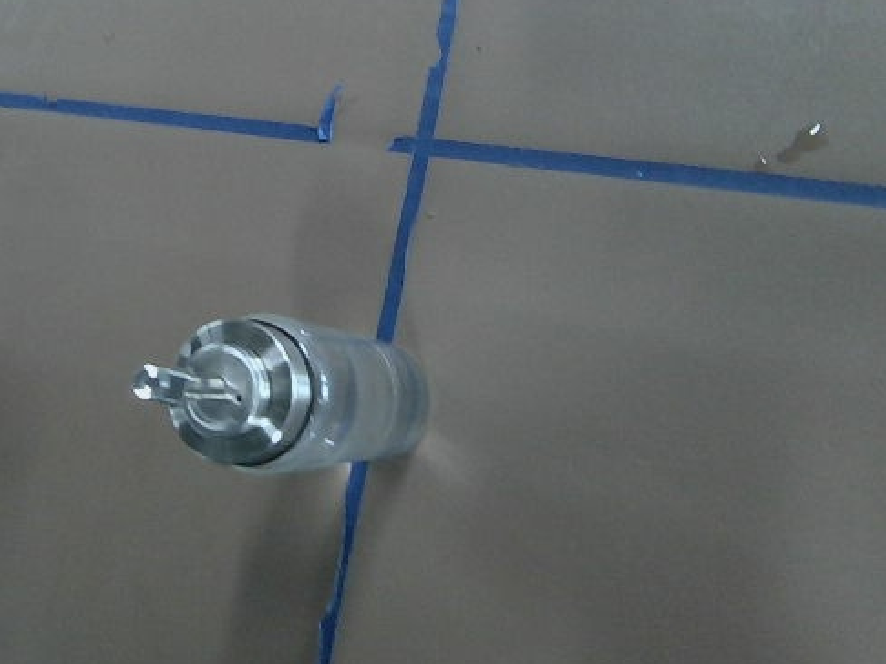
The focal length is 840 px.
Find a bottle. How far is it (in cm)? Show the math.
Pixel: (268, 393)
Opposite edges: (280, 316), (280, 471)
Size in pixels = 471 - 316 = 155 px
Physical size ~ 5.6 cm
Depth = focal length * physical size / size in pixels = 840 * 5.6 / 155 = 30.3 cm
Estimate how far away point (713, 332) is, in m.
0.397
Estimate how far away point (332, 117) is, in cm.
48.7
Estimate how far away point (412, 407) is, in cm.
41.6
